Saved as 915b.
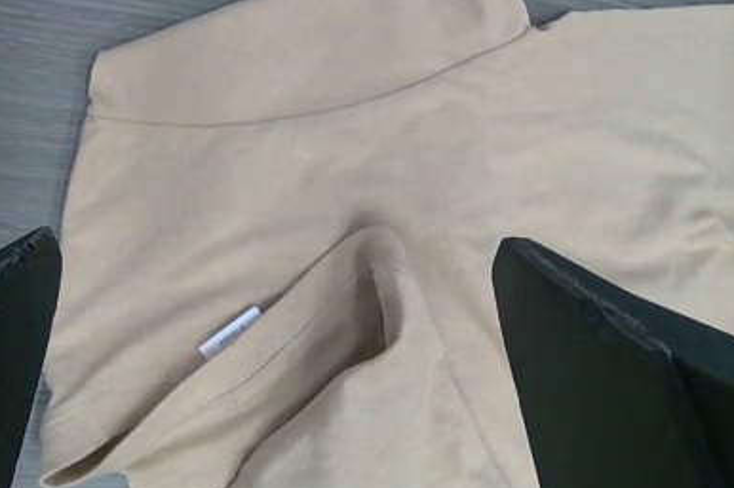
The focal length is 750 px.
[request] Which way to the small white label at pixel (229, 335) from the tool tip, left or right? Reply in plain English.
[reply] Left.
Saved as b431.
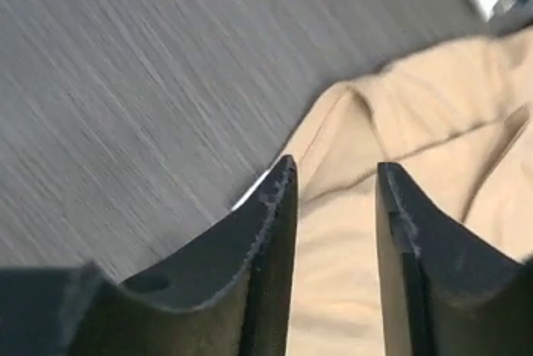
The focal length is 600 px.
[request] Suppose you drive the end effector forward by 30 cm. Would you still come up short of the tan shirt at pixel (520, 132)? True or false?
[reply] false
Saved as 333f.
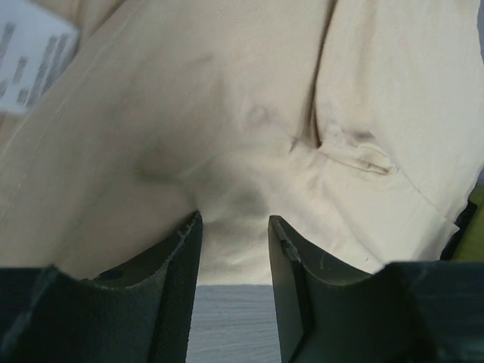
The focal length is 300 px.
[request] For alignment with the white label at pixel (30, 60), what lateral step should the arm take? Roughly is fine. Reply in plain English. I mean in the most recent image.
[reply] Approximately 6 cm to the left.
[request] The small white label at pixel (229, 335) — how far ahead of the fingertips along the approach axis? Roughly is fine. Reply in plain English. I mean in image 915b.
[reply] Close to 7 cm.
